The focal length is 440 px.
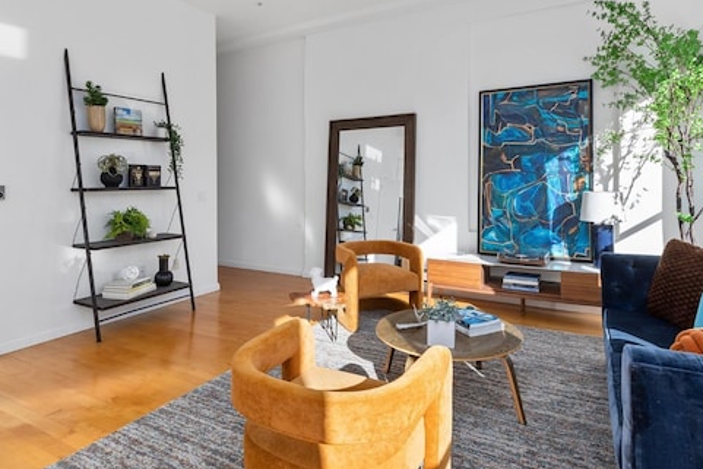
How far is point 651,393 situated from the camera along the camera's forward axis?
3.80 ft

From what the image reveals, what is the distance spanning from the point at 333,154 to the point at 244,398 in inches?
171

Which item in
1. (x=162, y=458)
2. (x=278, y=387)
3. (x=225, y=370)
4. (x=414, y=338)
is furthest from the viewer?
(x=225, y=370)

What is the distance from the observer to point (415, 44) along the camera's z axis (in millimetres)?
4818

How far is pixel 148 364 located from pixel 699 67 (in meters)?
4.37

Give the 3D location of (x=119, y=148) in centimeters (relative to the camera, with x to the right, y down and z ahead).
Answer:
(-214, -80, 404)

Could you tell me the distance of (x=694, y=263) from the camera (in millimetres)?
2420

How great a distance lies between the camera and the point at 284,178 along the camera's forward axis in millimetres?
5898

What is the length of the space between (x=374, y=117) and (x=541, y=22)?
193 cm

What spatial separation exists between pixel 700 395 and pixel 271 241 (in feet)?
17.5

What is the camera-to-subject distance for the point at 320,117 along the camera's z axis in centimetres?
547

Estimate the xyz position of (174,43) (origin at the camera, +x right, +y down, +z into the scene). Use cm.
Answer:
(-183, -198, 447)

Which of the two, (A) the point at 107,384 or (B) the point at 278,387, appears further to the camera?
(A) the point at 107,384

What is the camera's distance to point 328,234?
215 inches

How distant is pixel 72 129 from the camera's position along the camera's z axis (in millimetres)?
3609

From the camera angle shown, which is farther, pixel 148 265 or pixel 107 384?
pixel 148 265

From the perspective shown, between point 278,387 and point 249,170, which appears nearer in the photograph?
point 278,387

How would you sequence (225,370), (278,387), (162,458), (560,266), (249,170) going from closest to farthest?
(278,387), (162,458), (225,370), (560,266), (249,170)

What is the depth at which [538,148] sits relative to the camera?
4.19 metres

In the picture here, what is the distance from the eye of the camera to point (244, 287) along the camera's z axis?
527 cm

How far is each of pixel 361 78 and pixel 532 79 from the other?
6.31 feet

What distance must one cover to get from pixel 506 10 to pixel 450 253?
2.51 meters

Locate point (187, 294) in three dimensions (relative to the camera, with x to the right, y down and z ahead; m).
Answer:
(-1.74, 0.62, 4.77)
